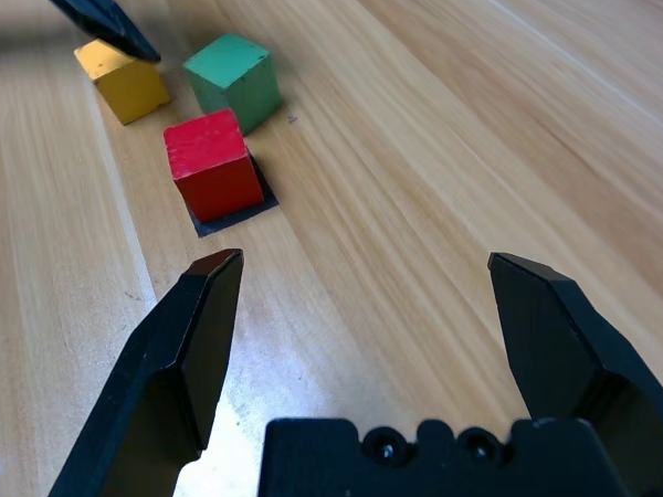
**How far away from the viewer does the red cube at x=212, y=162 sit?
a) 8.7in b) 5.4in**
a

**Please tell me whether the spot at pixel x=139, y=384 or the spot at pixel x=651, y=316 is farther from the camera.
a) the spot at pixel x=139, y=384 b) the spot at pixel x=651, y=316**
b

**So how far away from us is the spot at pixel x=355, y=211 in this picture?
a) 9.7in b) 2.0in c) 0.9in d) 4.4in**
a

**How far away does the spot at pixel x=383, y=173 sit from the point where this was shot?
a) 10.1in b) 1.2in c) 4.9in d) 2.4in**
a

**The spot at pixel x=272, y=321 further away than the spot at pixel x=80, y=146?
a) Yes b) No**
b

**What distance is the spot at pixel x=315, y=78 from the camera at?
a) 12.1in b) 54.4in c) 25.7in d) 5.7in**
a

